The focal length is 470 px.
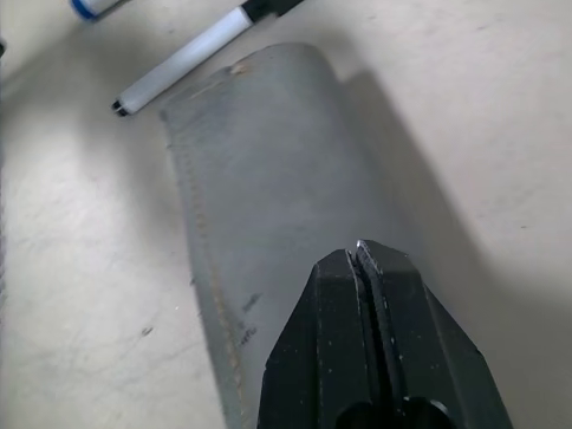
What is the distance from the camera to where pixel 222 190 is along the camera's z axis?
0.446ft

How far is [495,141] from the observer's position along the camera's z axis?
0.141m

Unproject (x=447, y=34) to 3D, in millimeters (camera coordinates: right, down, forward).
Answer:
(57, -63, 164)

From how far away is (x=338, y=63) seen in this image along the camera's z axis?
179 mm

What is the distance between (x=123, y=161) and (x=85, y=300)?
63 millimetres

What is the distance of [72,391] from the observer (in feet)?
0.575

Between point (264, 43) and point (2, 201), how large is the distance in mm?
154

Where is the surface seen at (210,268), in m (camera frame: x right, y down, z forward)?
(-0.020, 0.015, 0.128)

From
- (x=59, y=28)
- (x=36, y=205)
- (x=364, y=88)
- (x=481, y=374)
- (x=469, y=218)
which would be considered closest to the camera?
(x=481, y=374)

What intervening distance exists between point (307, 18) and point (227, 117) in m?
0.076

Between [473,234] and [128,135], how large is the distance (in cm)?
15.7

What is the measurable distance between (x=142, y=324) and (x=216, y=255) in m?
0.063

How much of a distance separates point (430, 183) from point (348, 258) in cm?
6.8

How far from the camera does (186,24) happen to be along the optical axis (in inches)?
9.09

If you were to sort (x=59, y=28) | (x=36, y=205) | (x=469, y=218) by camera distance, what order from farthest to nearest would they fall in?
(x=59, y=28)
(x=36, y=205)
(x=469, y=218)

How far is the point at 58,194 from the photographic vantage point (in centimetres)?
22.4

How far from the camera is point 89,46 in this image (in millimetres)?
260

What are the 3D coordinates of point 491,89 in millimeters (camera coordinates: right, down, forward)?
(66, -40, 148)

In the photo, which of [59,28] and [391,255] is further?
[59,28]

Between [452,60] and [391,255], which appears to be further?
[452,60]

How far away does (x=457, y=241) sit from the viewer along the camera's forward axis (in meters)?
0.134

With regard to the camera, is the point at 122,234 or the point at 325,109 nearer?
the point at 325,109

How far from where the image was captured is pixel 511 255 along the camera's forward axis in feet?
0.413
